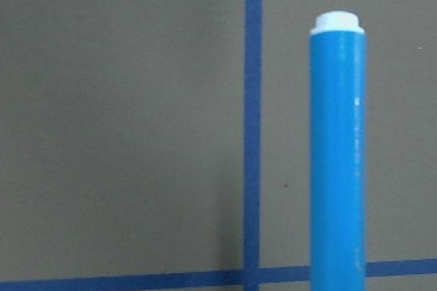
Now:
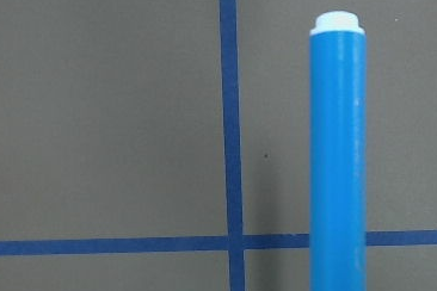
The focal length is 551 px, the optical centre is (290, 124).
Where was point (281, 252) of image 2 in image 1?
[297, 285]
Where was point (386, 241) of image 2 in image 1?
[403, 271]
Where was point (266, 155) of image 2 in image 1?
[283, 186]
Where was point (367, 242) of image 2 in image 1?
[384, 273]
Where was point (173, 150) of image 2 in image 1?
[188, 182]
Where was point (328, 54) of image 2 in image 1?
moved
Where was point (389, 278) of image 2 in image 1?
out of view
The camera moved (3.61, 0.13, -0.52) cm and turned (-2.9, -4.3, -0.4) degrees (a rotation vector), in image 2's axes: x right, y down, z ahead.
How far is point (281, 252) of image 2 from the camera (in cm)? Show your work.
Same point in image 1: (297, 285)
Lens distortion: small
Corrected for the turn = (297, 285) rotated by (2.9, 4.3, 0.4) degrees = (337, 256)
Parallax in x = 337 − 281 = 56 px
Pixels from centre = 337 − 290 = 47 px
Depth = (focal length × move right − pixels from centre × move ahead) / parallax = (551 × 3.61 − 47 × (-0.52)) / 56 = (1989.11 − (-24.44)) / 56 = 2013.55 / 56 = 36.0 cm
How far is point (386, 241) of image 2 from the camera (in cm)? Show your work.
Same point in image 1: (403, 271)
Lens distortion: small
Corrected for the turn = (403, 271) rotated by (2.9, 4.3, 0.4) degrees = (444, 245)
Parallax in x = 444 − 386 = 58 px
Pixels from centre = 444 − 290 = 154 px
Depth = (focal length × move right − pixels from centre × move ahead) / parallax = (551 × 3.61 − 154 × (-0.52)) / 58 = (1989.11 − (-80.08)) / 58 = 2069.19 / 58 = 35.7 cm
